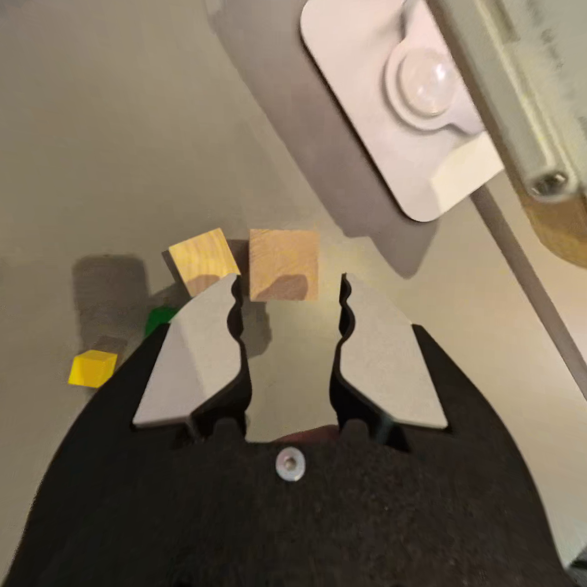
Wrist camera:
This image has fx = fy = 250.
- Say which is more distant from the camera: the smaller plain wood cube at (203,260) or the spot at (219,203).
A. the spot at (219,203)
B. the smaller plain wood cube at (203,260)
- A. the spot at (219,203)
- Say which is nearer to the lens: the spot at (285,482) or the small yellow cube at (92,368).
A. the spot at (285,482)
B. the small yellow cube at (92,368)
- A. the spot at (285,482)
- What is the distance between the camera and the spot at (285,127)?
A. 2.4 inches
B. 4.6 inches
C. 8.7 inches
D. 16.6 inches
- C. 8.7 inches
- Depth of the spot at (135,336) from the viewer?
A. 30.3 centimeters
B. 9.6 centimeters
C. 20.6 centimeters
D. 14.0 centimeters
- C. 20.6 centimeters
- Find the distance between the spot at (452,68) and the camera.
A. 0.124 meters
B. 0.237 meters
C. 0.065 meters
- B. 0.237 meters
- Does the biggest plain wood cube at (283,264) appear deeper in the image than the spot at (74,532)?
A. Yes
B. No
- A. Yes
